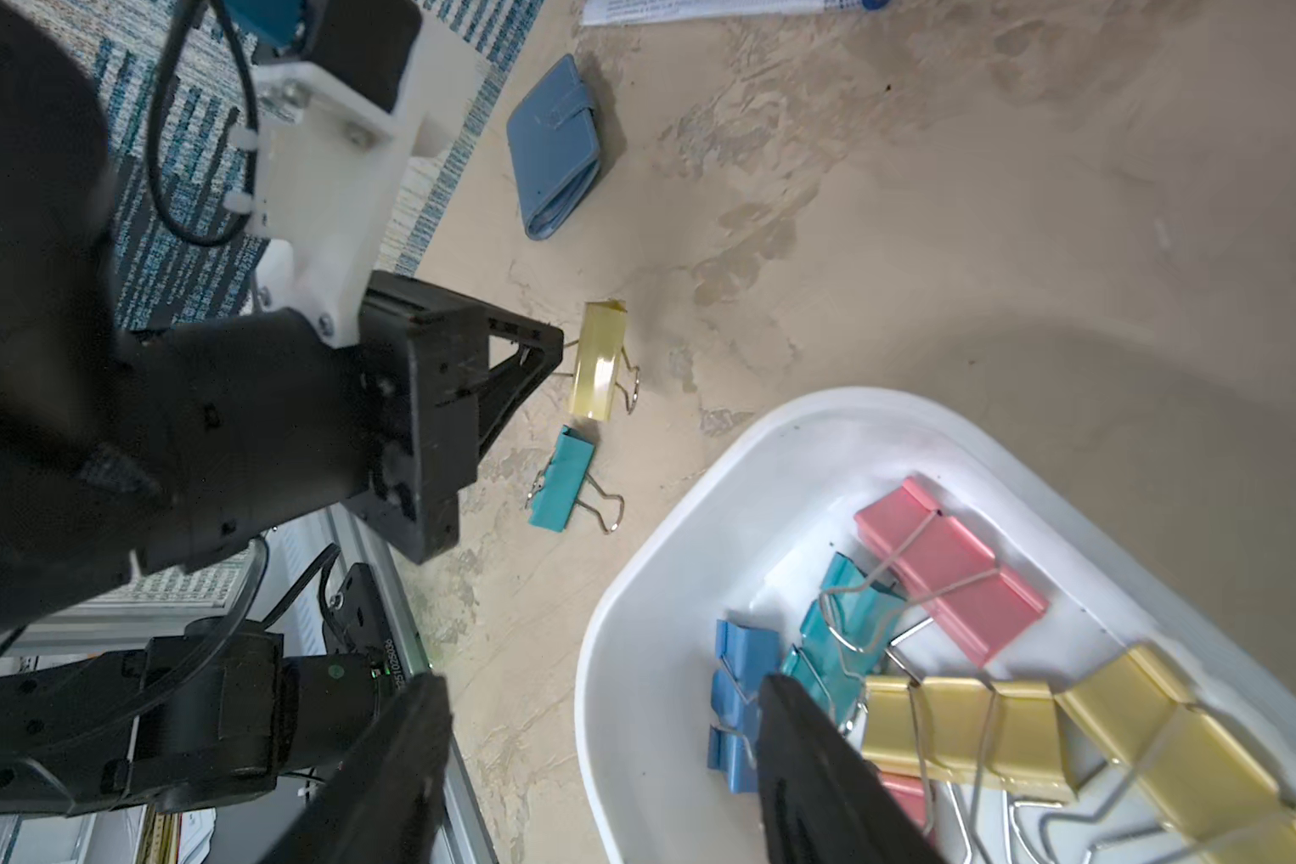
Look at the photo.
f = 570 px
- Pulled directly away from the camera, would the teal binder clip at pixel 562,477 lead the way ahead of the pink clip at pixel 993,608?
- Yes
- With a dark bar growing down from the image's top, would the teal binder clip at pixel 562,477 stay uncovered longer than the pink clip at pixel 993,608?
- No
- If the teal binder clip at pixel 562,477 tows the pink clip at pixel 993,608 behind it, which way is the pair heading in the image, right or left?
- Left
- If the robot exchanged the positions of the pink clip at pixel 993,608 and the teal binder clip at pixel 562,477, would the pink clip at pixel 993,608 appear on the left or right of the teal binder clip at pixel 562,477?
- Left
